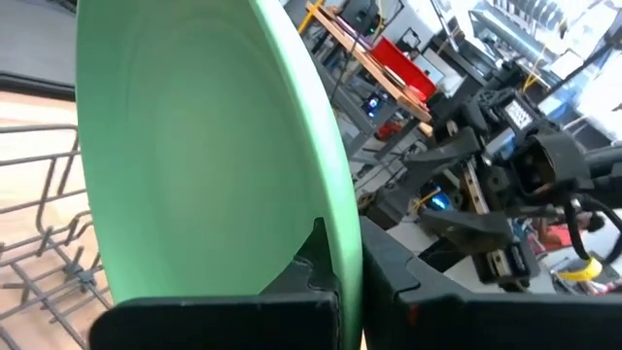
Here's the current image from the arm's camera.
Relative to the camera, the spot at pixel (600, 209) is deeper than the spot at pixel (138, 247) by 0.110 meters.
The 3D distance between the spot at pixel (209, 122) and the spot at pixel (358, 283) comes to 0.107 meters.
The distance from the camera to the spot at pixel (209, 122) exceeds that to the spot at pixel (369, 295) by 0.075 meters.
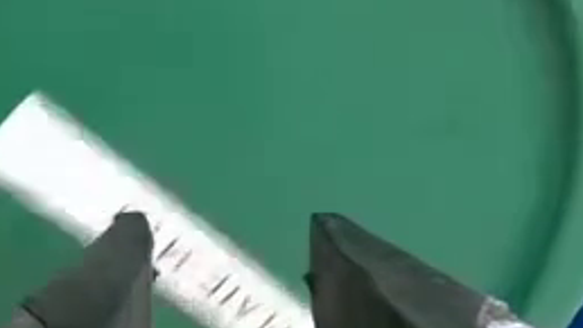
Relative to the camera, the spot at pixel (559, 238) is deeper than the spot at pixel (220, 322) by 0.028 meters.
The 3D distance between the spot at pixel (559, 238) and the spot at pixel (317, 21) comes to 0.079 meters.
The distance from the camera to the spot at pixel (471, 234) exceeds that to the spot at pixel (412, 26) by 0.028 meters.
